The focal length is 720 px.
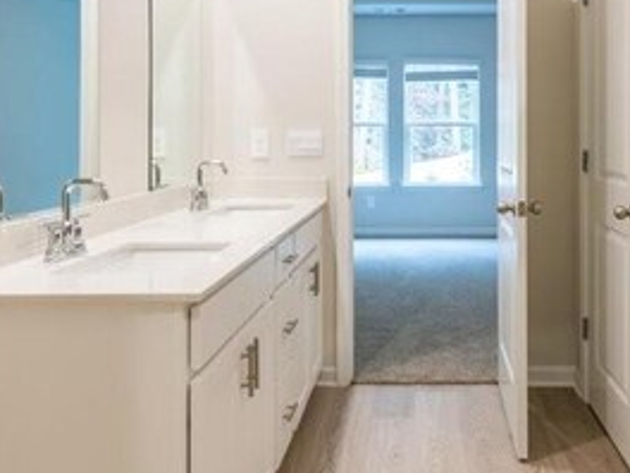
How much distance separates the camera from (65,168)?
2293mm

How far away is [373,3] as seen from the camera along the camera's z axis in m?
7.66

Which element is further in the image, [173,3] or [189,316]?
[173,3]

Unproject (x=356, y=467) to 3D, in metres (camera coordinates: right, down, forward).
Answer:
(0.18, 0.82, 2.77)

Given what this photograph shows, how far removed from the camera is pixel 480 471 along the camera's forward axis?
266 cm

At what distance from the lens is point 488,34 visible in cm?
811

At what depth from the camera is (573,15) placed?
3215 millimetres

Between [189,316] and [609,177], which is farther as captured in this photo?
[609,177]

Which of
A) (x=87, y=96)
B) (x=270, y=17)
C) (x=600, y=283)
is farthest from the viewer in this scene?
(x=270, y=17)

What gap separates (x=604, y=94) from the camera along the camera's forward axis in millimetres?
2751

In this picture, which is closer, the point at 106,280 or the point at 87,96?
the point at 106,280

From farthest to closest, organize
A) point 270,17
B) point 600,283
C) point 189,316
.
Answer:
1. point 270,17
2. point 600,283
3. point 189,316

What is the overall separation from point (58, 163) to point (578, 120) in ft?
7.34

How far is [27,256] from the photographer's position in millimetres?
2096

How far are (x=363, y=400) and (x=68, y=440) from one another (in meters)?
1.93

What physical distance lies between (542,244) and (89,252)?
2073 mm

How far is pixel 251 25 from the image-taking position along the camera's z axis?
3.55 meters

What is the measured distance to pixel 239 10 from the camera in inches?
140

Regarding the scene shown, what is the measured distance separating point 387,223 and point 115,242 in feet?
21.2

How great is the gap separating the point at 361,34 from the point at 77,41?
21.5 ft

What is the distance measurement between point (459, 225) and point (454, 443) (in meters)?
5.83

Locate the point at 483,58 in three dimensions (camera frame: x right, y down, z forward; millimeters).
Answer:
(1996, -2115, 8200)

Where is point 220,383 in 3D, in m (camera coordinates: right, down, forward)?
(-0.20, 0.33, 1.85)
